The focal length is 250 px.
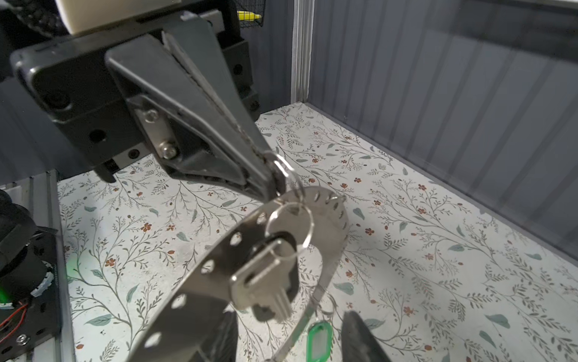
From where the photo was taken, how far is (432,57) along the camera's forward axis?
546 millimetres

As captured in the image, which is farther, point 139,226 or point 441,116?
point 441,116

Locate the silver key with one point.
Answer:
(267,277)

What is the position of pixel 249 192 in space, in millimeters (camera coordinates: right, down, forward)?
(-17, 5, 108)

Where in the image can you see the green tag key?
(319,338)

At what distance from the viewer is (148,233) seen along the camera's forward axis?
47.2cm

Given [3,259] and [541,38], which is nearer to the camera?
[3,259]

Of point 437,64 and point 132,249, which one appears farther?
point 437,64

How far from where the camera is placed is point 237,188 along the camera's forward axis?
0.112 meters

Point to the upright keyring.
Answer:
[193,285]

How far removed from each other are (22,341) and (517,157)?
83.9cm

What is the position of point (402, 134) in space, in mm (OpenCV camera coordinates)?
(303, -116, 673)

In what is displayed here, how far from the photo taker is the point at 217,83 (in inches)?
4.03

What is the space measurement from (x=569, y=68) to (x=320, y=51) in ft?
1.885

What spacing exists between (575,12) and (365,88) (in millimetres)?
400

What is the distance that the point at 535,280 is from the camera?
419 millimetres

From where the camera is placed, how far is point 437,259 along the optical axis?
0.444 m

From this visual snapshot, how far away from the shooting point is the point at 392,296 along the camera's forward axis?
0.395 m

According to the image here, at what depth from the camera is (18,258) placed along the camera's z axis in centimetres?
35.3

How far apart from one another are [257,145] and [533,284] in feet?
1.809
